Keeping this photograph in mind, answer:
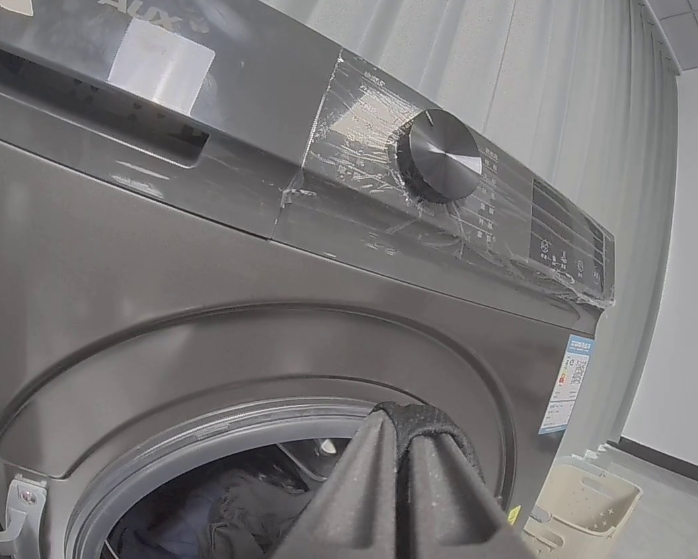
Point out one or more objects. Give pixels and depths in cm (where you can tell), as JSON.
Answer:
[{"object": "basket", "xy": [585, 509], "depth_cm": 76.9}, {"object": "garment", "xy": [423, 414]}]

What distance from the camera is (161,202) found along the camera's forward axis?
0.502 ft

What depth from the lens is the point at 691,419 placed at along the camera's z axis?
1.485 metres

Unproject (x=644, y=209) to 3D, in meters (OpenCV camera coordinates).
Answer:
(1.711, -0.359, 1.567)

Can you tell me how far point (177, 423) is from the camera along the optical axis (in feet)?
0.604

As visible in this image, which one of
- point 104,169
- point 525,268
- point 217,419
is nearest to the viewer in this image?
point 104,169

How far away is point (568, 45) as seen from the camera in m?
1.057

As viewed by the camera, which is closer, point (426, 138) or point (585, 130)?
point (426, 138)

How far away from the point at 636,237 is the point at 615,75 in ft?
2.969

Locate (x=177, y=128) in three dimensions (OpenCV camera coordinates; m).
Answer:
(-0.082, -0.068, 0.147)

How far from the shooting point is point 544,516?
1.874ft

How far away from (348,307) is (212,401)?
3.74 inches

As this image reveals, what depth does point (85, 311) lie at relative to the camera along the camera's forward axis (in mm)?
150

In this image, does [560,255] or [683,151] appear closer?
[560,255]

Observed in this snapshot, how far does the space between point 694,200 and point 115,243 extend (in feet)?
9.526

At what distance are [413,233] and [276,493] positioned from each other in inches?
14.54

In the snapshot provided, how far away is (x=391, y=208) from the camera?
0.195m

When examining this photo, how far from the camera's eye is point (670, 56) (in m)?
1.612
